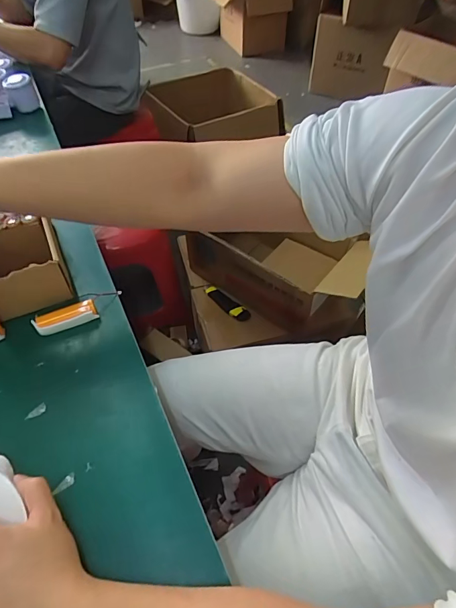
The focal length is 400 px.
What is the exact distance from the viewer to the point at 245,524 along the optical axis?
580 millimetres

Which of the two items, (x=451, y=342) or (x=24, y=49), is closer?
(x=451, y=342)

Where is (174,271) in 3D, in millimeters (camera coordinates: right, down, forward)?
(-163, -98, 1200)

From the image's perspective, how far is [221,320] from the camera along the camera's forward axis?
1.029 m

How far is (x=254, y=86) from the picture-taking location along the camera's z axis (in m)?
1.929

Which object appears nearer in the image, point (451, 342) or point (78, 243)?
point (451, 342)

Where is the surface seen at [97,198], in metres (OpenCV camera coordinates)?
(-0.129, -0.104, 0.392)

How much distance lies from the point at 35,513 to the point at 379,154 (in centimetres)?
40.8

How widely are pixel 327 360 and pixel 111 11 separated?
4.229 feet

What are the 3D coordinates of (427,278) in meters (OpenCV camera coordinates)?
(0.154, -0.020, 0.307)

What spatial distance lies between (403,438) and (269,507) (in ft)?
0.921

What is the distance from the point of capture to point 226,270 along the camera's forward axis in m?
1.054

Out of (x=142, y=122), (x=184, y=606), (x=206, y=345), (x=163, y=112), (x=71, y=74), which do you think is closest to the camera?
(x=184, y=606)

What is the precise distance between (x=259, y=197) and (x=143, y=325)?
36.40 inches

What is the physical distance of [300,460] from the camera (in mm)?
599

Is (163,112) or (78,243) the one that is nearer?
(78,243)

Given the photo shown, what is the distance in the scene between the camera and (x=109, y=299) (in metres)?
0.535

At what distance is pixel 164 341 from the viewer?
1.244 m

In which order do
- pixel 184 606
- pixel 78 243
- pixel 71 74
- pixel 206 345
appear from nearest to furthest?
1. pixel 184 606
2. pixel 78 243
3. pixel 206 345
4. pixel 71 74

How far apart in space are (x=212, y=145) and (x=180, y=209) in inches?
2.89

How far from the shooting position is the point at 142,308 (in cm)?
123.7

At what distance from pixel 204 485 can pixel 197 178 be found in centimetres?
93.8

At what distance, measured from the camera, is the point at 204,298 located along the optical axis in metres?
1.074
